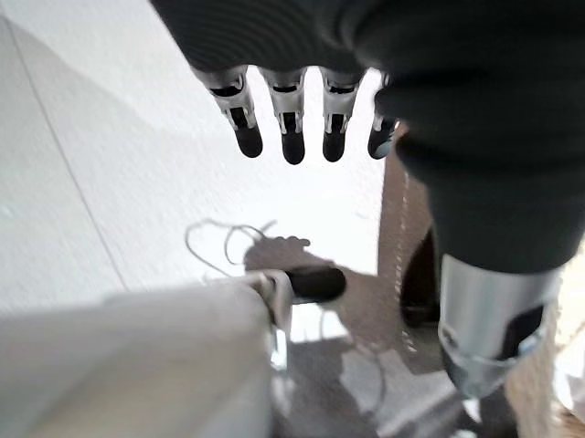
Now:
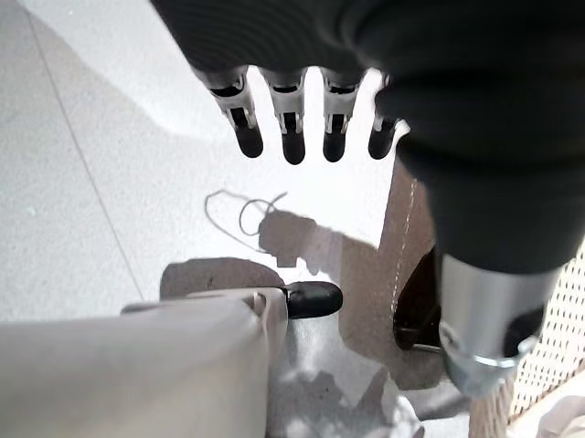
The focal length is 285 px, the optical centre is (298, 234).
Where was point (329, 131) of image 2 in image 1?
on the gripper
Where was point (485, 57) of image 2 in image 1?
on the gripper
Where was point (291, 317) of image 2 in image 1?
[295, 301]
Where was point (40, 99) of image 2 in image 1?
[18, 99]
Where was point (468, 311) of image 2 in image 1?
on the gripper
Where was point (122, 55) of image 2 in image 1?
[104, 54]
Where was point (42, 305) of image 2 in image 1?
[18, 311]
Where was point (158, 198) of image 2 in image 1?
[145, 191]
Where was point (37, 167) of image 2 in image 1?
[13, 166]
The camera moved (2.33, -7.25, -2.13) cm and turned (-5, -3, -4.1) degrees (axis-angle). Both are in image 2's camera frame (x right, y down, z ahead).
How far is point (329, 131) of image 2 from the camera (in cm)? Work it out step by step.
Match in image 1: it moves with the camera, so can't triangulate
Depth by eye ≈ 16.8 cm
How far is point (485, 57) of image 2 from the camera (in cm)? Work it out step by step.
Match in image 1: it moves with the camera, so can't triangulate
Depth by eye ≈ 4.7 cm
